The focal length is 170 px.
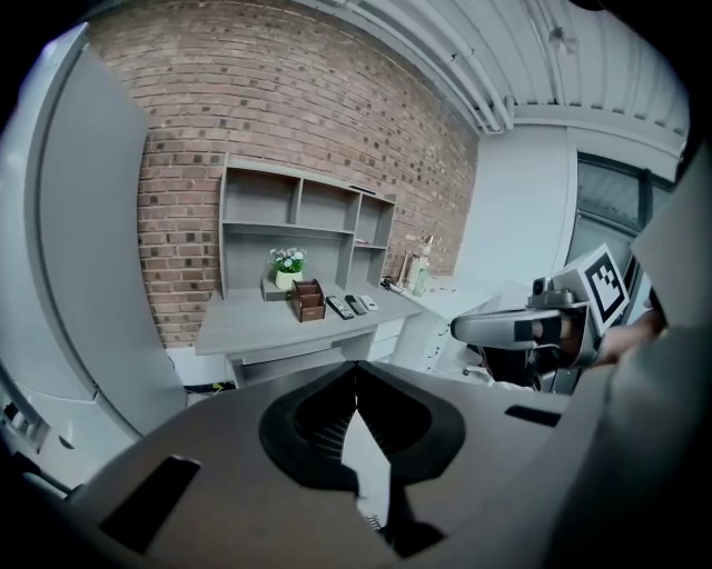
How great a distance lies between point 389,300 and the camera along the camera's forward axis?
95.8 centimetres

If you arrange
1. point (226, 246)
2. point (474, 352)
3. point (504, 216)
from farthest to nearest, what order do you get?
point (474, 352) → point (504, 216) → point (226, 246)

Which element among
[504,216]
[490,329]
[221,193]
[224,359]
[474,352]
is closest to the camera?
[490,329]

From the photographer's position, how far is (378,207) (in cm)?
104.1

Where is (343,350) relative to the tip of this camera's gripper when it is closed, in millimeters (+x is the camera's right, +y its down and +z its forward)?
(-86, 402, 963)

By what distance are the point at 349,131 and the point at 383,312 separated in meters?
1.02

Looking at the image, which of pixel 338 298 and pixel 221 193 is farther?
pixel 338 298

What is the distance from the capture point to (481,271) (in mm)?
1714

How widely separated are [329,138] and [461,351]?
2265mm

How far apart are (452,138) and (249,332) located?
2139 mm

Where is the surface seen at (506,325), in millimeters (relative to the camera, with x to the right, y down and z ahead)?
(132, 37, 115)

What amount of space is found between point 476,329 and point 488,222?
217.5 cm

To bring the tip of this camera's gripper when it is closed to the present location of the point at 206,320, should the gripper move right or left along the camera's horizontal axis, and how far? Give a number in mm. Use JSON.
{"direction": "left", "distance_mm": 550}

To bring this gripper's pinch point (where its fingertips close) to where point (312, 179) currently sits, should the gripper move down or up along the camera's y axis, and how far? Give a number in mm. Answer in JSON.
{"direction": "up", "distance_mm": 501}

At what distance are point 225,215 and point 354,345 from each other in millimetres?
931

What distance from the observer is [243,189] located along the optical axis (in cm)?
61.6

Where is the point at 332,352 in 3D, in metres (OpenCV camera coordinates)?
(-0.150, 0.464, 1.052)

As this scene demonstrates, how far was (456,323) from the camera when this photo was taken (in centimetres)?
14.7

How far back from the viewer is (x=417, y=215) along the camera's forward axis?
4.189 feet

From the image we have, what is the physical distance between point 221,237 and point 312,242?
455 millimetres

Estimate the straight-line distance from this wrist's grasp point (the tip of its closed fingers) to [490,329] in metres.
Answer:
0.11

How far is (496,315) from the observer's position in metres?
0.12

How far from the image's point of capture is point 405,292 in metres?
1.07

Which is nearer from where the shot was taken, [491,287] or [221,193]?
[221,193]

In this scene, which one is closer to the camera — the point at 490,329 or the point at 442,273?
the point at 490,329

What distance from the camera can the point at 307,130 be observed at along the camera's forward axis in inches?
25.78

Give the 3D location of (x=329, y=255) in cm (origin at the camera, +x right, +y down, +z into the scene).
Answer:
(-14.9, -16.5, 98.4)
